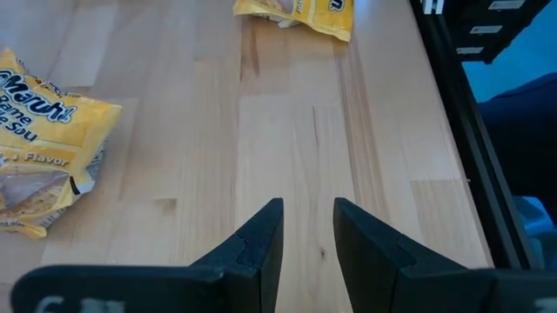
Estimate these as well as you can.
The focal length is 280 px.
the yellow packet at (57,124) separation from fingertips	200 mm.
